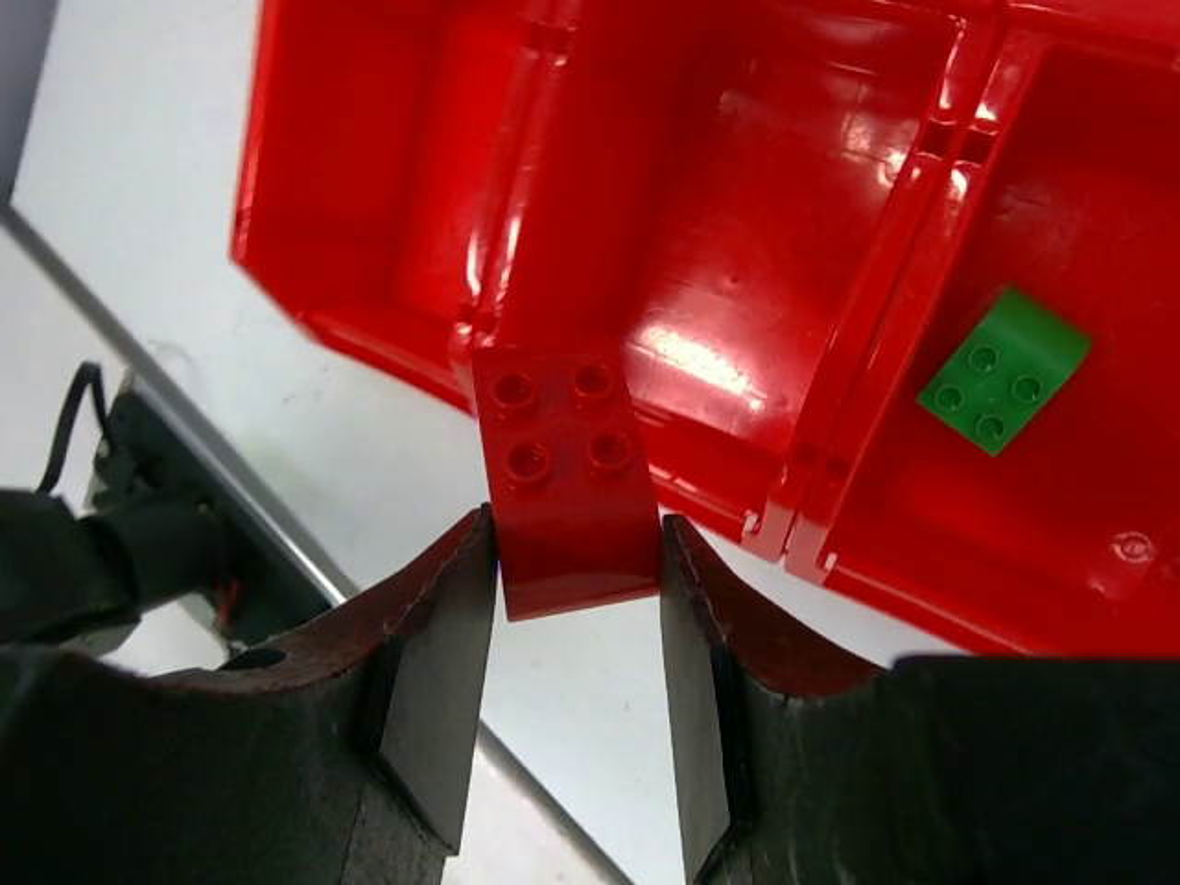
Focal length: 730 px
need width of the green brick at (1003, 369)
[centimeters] 3.1 centimeters
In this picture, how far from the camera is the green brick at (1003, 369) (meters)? 0.229 meters
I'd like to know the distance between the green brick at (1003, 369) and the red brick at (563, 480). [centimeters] 16.2 centimeters
